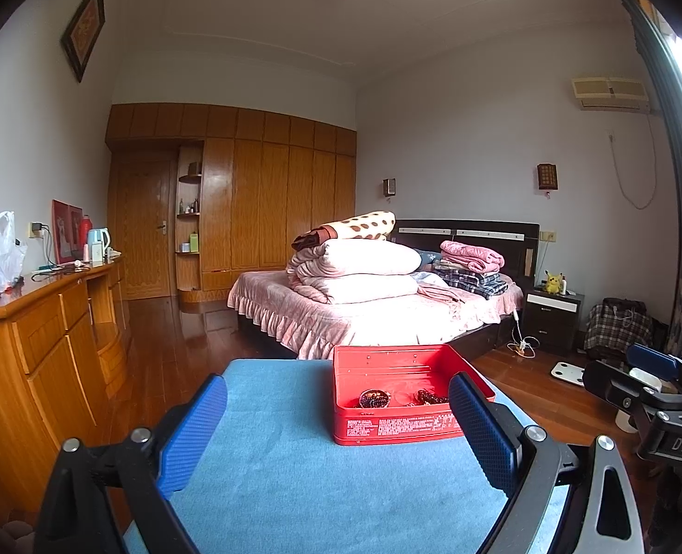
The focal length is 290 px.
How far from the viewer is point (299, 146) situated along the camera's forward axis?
3.700m

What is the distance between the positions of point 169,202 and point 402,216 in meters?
3.124

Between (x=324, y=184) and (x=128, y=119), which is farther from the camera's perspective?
(x=324, y=184)

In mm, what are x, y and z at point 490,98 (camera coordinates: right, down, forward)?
(1620, -1976, 2343)

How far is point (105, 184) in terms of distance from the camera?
2592mm

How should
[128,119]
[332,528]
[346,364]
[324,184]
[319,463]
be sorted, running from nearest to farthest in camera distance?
1. [332,528]
2. [319,463]
3. [346,364]
4. [128,119]
5. [324,184]

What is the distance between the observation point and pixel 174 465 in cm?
5.8

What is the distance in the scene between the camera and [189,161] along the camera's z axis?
3094 millimetres

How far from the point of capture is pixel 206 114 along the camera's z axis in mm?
2897

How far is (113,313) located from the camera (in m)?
1.477

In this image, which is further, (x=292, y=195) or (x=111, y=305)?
(x=292, y=195)

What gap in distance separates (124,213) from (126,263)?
0.680 meters

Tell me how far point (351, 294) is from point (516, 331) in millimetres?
1581

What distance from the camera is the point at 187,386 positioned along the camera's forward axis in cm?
136.2

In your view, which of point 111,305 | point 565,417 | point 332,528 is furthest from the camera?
point 111,305

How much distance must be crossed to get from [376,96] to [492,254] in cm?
329.6

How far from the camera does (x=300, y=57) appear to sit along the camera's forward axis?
10.150 ft

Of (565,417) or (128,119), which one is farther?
(128,119)

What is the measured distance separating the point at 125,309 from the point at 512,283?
338.7 cm

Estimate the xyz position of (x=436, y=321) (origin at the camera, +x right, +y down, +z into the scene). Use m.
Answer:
(0.507, 0.234, 1.441)

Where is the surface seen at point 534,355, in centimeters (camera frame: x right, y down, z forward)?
(149.3, 57.7, 176.3)

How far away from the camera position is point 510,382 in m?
1.435

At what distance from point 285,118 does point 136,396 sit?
3.725 meters
